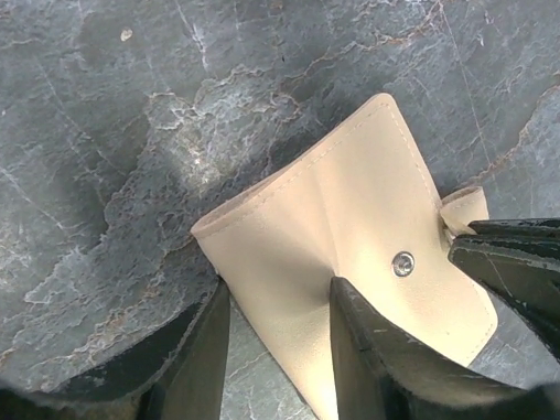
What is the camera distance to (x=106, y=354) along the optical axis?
0.142 metres

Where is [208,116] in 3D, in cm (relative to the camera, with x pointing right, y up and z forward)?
(-2.1, 2.7, 14.1)

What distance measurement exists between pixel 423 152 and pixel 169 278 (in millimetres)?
98

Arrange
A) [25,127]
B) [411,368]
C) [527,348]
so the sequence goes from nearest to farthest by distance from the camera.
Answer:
[411,368], [25,127], [527,348]

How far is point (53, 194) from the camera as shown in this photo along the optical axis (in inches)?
5.07

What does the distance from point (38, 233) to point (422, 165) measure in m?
0.120

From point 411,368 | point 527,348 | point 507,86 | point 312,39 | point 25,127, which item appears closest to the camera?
point 411,368

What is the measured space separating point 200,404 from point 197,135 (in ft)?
0.251

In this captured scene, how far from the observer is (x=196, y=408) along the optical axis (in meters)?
0.092

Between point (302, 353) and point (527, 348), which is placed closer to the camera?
point (302, 353)

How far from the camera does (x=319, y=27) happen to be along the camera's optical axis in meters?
0.148

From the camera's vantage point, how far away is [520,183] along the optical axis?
19.2 centimetres

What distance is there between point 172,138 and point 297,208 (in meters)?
0.041

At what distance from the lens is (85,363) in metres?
0.140

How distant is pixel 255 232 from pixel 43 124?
0.063 meters

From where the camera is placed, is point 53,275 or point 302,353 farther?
point 302,353

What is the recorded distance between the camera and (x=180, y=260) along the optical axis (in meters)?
0.145

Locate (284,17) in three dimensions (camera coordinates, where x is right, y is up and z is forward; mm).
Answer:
(1, 57, 144)

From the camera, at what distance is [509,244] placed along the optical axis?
13.7 cm

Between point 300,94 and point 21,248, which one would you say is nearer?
point 21,248

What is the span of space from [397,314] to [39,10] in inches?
5.53

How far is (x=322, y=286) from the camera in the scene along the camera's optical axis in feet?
0.488

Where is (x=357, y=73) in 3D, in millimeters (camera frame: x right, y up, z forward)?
(25, 44, 156)
